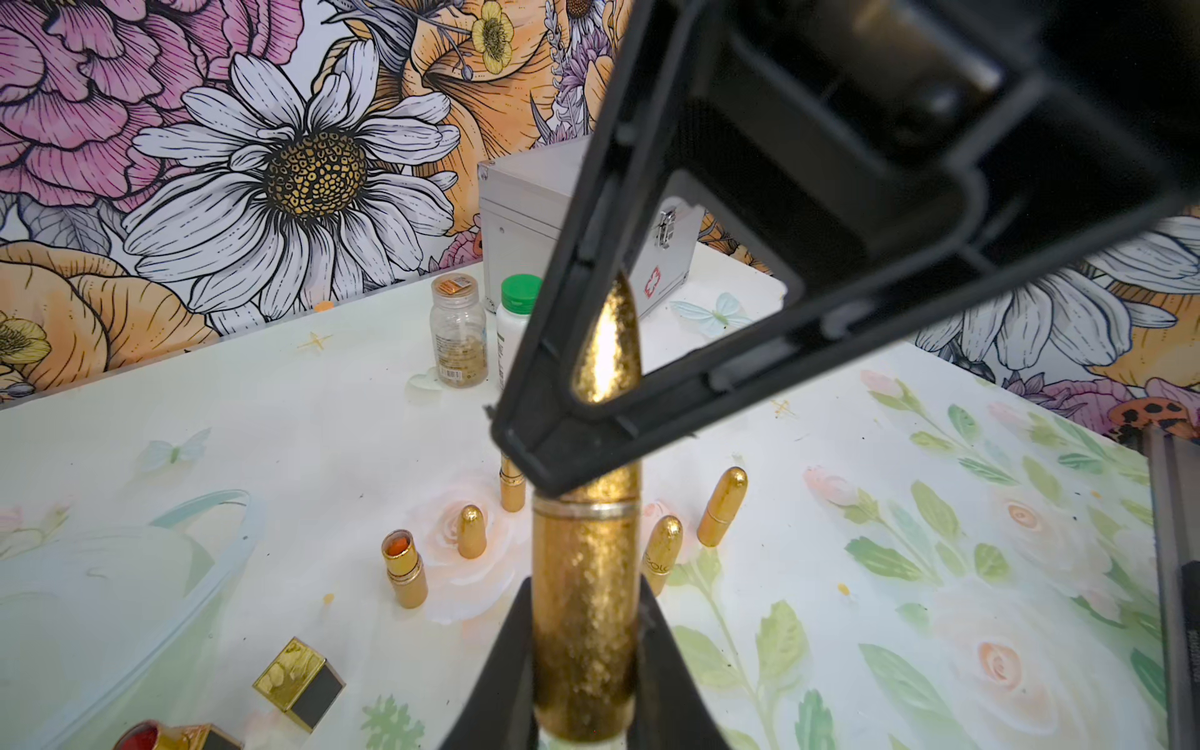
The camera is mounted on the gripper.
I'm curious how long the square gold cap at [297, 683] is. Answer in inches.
1.6 inches
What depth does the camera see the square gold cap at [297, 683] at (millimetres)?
206 millimetres
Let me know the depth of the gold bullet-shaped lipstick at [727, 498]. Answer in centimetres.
28.6 centimetres
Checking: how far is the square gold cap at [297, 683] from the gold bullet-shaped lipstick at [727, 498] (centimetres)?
25.7 centimetres
